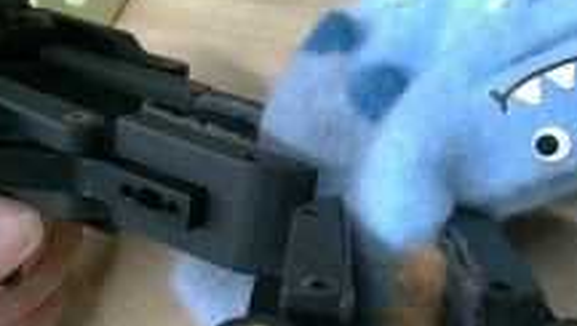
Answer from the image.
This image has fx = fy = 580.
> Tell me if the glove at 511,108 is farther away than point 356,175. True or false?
false
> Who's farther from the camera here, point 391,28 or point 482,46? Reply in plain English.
In terms of distance to the camera, between point 391,28 and point 482,46 the larger belongs to point 391,28.
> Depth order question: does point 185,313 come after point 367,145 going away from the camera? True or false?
true
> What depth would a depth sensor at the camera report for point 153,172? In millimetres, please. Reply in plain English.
By my estimate, point 153,172 is 119 millimeters from the camera.
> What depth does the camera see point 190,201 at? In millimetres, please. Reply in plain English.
The distance between the lens and point 190,201 is 111 millimeters.
